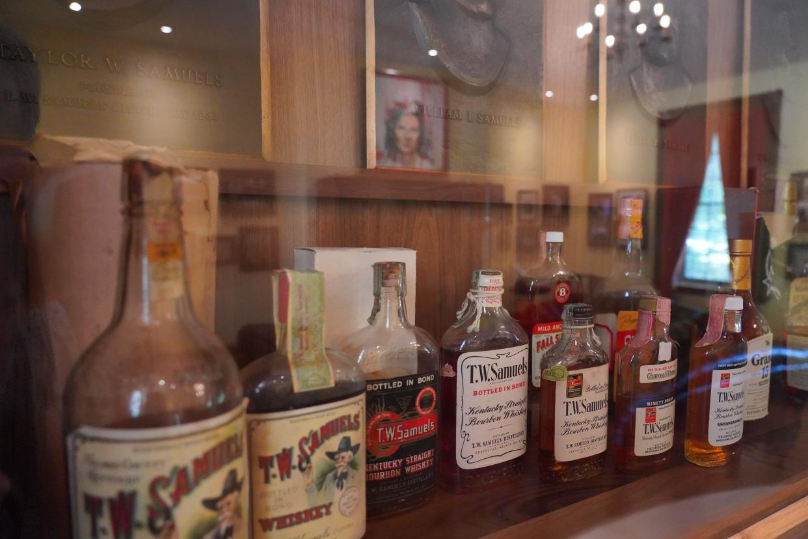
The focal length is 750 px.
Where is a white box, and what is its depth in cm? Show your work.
Location: (353, 284)
Edges: (296, 269), (414, 274)
Size in the image = sqrt((414 - 296)**2 + (274 - 269)**2) = 118 px
Real size ~ 11.5 cm
Depth = focal length * real size / size in the image = 750 * 11.5 / 118 = 73.1 cm
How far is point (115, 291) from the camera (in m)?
0.58
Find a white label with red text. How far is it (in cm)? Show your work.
Location: (492, 407)
Edges: (484, 466), (498, 350)
Size in the image = sqrt((498 - 484)**2 + (466 - 350)**2) = 117 px
Real size ~ 11.4 cm
Depth = focal length * real size / size in the image = 750 * 11.4 / 117 = 73.1 cm
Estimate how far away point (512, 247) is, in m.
0.93
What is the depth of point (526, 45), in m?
0.90
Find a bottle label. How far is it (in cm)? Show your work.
Location: (401, 437)
Edges: (393, 502), (409, 375)
Size in the image = sqrt((409 - 393)**2 + (502 - 375)**2) = 128 px
Real size ~ 11.6 cm
Depth = focal length * real size / size in the image = 750 * 11.6 / 128 = 68.0 cm
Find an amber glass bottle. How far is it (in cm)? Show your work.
Location: (483, 392)
Edges: (477, 489), (490, 270)
Size in the image = sqrt((490 - 477)**2 + (489 - 270)**2) = 219 px
Real size ~ 21.5 cm
Depth = focal length * real size / size in the image = 750 * 21.5 / 219 = 73.6 cm
